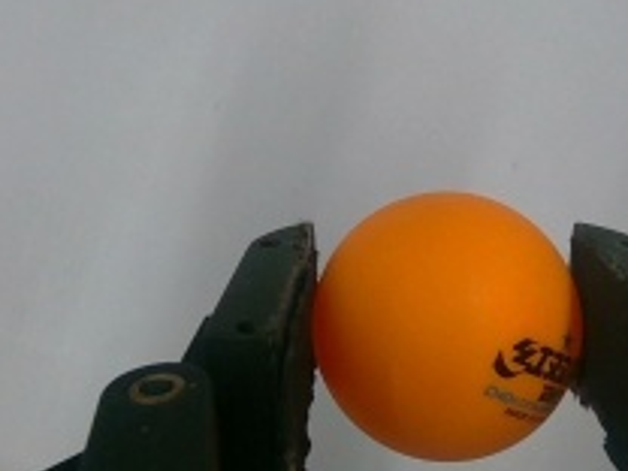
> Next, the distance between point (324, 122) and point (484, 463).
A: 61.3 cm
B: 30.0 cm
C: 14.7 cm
C
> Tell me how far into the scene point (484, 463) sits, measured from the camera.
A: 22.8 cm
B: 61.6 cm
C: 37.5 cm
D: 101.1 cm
A
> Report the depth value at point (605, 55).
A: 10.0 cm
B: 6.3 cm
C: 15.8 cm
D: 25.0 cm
D
